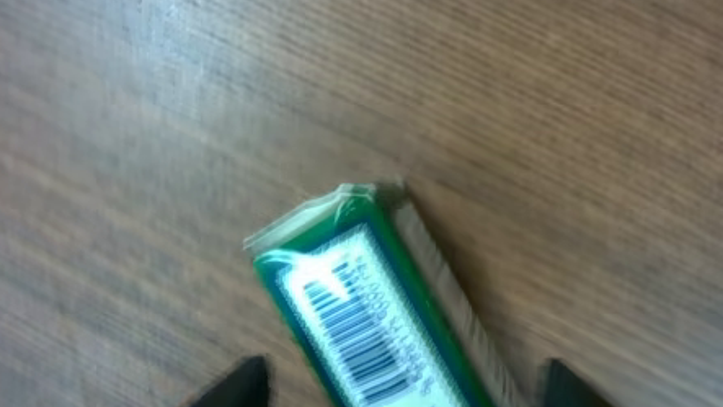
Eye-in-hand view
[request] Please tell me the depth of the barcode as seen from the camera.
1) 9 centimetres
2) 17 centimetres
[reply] 1
